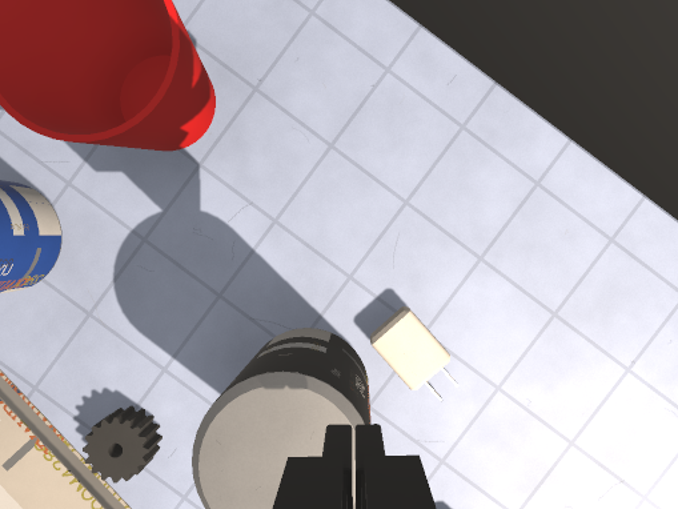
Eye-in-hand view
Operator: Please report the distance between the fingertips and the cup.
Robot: 24.8cm
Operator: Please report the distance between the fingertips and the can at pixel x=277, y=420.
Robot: 4.8cm
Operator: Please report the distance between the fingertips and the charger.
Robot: 13.2cm
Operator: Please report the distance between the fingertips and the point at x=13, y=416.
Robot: 23.9cm
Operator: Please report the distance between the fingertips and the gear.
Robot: 19.0cm
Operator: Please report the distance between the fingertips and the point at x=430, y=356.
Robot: 13.5cm
